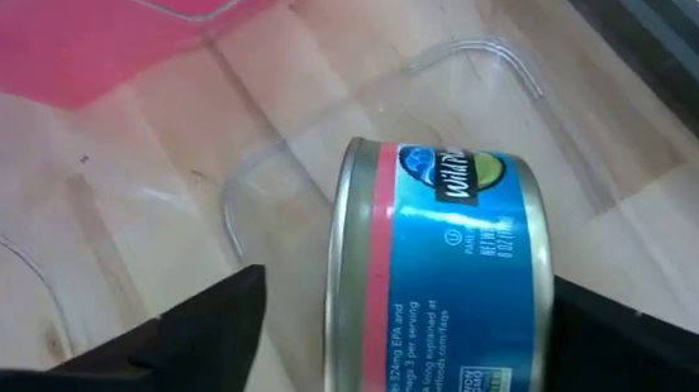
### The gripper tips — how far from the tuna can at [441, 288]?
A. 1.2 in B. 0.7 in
A. 1.2 in

